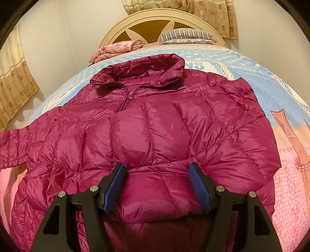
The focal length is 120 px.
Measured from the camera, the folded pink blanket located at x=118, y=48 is 91 cm away.
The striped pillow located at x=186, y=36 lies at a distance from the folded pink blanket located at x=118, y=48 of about 71 cm.
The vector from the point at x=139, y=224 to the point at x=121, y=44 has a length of 131 cm.
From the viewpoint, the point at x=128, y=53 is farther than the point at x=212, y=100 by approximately 70 cm.
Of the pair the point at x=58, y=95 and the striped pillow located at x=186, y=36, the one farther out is the striped pillow located at x=186, y=36.
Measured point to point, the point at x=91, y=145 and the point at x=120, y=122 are 5 cm apart.
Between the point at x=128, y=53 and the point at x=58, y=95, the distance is 68 cm.
